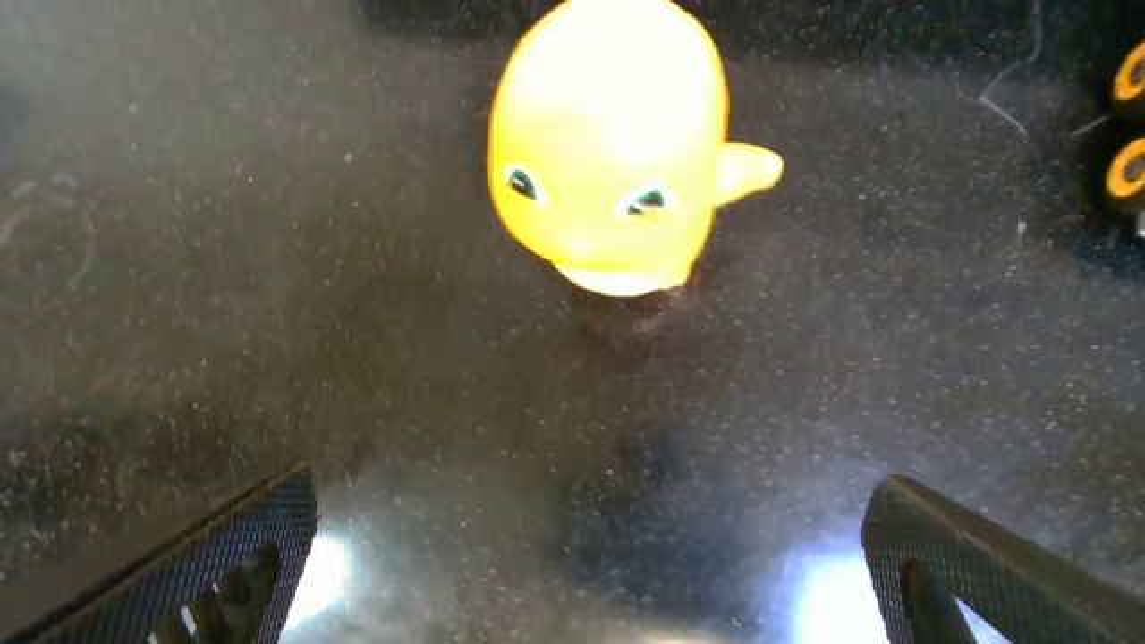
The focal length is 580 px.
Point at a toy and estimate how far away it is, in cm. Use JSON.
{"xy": [609, 145], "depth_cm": 12.7}
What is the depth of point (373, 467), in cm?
25.7
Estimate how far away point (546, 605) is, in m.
0.235
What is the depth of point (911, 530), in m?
0.086
